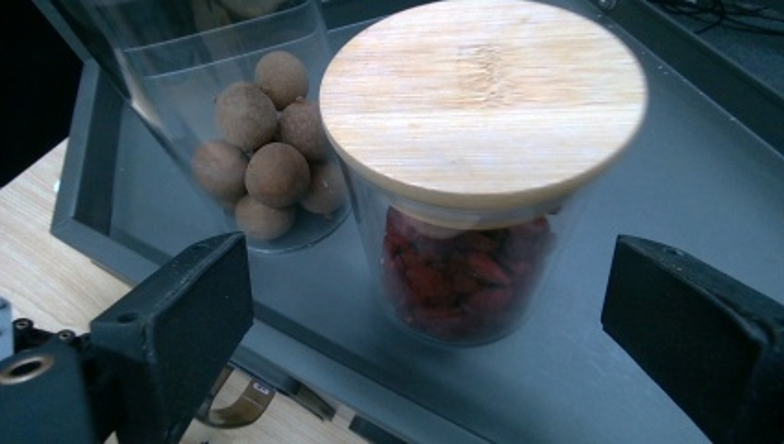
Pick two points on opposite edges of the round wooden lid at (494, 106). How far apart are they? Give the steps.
True size ≈ 6.3 cm
Endpoints: (320, 106), (644, 106)
Size in the image = 644 − 320 = 324 px
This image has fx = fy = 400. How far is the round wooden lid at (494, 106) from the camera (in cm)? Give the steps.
Depth = focal length × true size ÷ size in the image = 400 × 6.3 ÷ 324 = 7.8 cm
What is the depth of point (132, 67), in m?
0.100
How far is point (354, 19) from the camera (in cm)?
25.8
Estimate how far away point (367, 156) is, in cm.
7.5
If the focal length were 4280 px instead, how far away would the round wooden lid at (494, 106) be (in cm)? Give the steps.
Depth = focal length × true size ÷ size in the image = 4280 × 6.3 ÷ 324 = 83.2 cm
